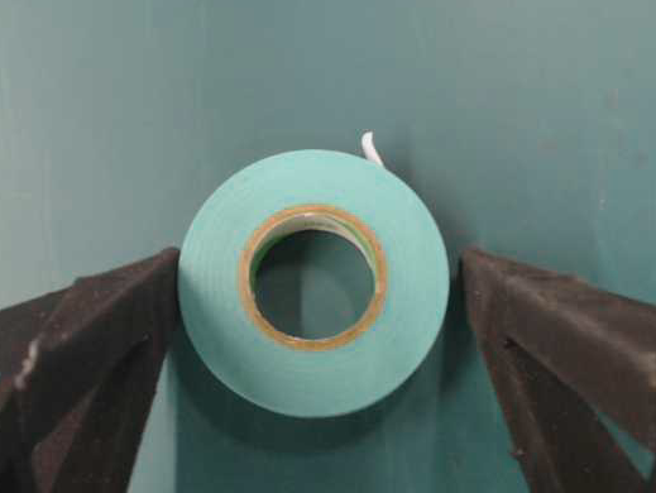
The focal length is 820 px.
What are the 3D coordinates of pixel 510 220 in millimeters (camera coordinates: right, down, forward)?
(39, -6, 176)

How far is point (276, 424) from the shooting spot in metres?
0.166

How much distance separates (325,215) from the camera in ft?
0.543

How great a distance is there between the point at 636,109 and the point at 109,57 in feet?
0.392

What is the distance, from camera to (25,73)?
188mm

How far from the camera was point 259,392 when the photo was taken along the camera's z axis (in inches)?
6.18

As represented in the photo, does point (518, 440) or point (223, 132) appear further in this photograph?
point (223, 132)

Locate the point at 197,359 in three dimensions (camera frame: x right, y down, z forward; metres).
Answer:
(-0.027, 0.023, 0.170)

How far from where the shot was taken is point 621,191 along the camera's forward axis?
0.178 meters

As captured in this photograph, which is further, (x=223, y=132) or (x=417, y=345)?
(x=223, y=132)

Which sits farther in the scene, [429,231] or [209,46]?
[209,46]

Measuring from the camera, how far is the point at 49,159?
18.2 cm

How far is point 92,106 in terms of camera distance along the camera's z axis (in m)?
0.185

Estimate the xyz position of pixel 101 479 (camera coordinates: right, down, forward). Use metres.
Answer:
(-0.032, 0.033, 0.117)

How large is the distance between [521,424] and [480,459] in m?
0.038

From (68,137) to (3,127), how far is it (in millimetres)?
16

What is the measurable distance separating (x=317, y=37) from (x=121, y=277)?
0.085 m

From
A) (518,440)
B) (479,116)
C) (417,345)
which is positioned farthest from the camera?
(479,116)

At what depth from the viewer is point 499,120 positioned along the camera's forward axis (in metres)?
0.182

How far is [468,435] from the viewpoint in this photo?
0.165m

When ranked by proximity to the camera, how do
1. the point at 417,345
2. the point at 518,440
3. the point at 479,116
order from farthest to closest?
the point at 479,116 > the point at 417,345 > the point at 518,440

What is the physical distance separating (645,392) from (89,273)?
0.399 ft
